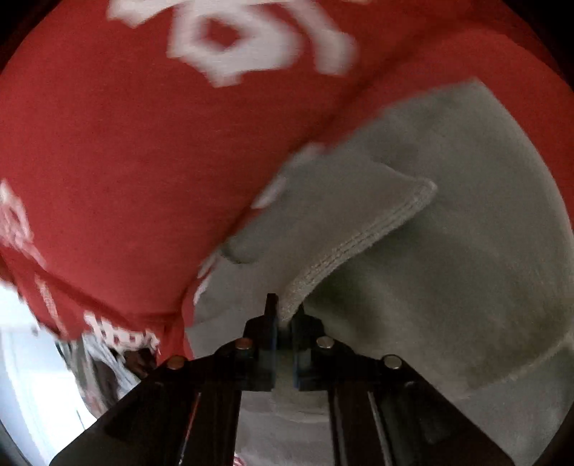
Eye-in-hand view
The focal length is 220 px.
Input: How far away does the spot at pixel column 452, row 293 sit from the point where this was shot, in m? Roughly is fine. Tell me briefly.
Output: About 0.10 meters.
Input: What is the depth value of the spot at pixel column 329, row 136, in m? Roughly is fine. Tell me briefly.
Output: Depth: 0.18 meters.
Input: Need depth of the spot at pixel column 400, row 247 from the camera. Use m. Roughly is fine. Tell me briefly.
Output: I'd estimate 0.12 meters.
Input: Which one is closer up, the spot at pixel column 149, row 106 or the spot at pixel column 249, row 146? Tell me briefly.
Output: The spot at pixel column 149, row 106 is closer.
Input: At what distance from the camera does the spot at pixel column 320, row 69 appear, in m? Roughly is fine. Tell me briefly.
Output: About 0.13 meters from the camera.
Input: Depth to the spot at pixel column 213, row 148, please. Use m. Roughly is fine. Tell me briefly.
Output: The camera is 0.16 meters from the spot at pixel column 213, row 148.
